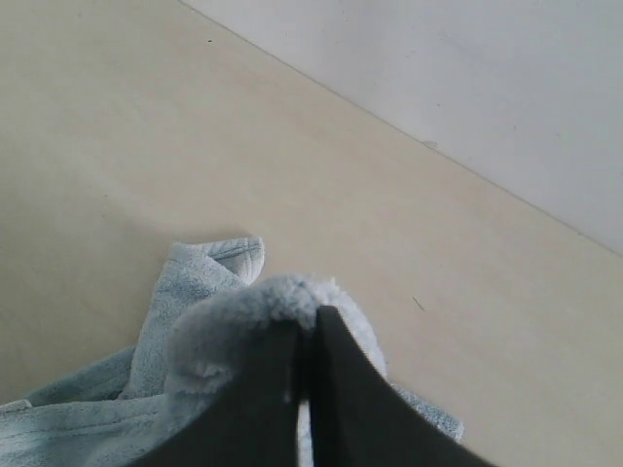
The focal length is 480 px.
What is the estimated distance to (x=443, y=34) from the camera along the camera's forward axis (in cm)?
59.3

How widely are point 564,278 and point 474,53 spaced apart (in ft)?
0.95

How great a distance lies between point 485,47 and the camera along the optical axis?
569mm

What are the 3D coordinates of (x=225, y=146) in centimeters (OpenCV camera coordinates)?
(-11.4, -9.1, 64.5)

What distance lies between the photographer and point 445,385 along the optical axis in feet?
1.53

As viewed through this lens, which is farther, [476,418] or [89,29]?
[89,29]

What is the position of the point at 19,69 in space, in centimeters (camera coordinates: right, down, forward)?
(-41.3, -20.6, 68.9)

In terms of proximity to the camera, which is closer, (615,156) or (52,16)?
(615,156)

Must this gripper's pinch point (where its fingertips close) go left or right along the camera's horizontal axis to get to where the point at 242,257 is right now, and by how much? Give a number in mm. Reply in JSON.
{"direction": "left", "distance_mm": 71}

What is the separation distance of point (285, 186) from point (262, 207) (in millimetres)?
49

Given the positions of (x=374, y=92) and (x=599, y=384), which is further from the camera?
(x=374, y=92)

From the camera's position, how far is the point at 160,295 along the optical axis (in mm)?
452

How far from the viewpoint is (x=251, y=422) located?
0.07 metres

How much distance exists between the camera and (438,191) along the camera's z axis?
64.4 centimetres

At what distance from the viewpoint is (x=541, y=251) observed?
598mm

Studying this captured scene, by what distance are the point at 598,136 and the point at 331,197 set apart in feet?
1.02

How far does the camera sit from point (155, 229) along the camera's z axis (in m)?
0.54

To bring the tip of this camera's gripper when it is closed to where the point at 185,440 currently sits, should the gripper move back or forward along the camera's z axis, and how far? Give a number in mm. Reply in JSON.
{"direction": "back", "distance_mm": 56}

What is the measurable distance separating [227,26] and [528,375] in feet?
2.29

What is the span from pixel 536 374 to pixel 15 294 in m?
0.52

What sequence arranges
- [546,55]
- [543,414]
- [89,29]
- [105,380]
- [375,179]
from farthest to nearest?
[89,29]
[375,179]
[546,55]
[543,414]
[105,380]

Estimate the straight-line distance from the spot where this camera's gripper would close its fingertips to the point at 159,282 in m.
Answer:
0.38

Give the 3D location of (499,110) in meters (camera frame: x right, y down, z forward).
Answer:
(0.236, -0.129, 0.602)

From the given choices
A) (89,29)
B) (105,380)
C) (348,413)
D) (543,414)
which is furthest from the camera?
(89,29)

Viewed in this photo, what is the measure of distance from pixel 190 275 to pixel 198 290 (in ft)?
0.06

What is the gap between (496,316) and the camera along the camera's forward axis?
20.73 inches

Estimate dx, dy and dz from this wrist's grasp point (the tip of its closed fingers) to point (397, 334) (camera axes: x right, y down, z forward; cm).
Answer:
(9.1, 9.2, 37.6)
